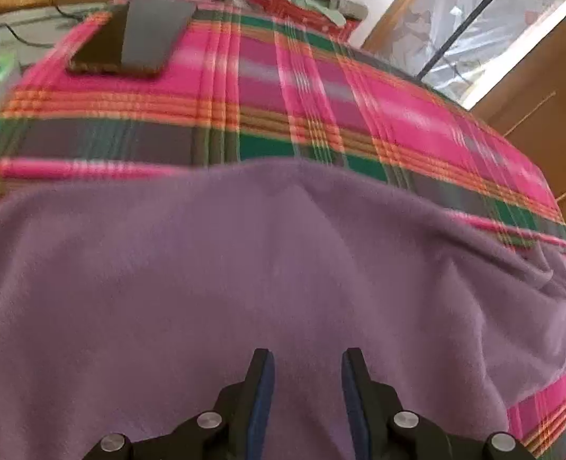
Of the two, the surface at (476, 219) and the surface at (366, 428), which one is farther back?
Answer:
The surface at (476, 219).
Is it more than 100 millimetres from the camera to the surface at (160, 21)?
Answer:
Yes.
Does the surface at (225, 147) appear deeper in the image than the surface at (527, 97)?
Answer:
No.
Compute the depth of the surface at (56, 386) in camera coordinates.
Answer:
90 millimetres.
Can you tell if the surface at (280, 439) is more than 200 millimetres away from the camera?
Answer:
No.
Let me check the distance from the surface at (160, 21) to the surface at (280, 439).
Answer:
324 millimetres.
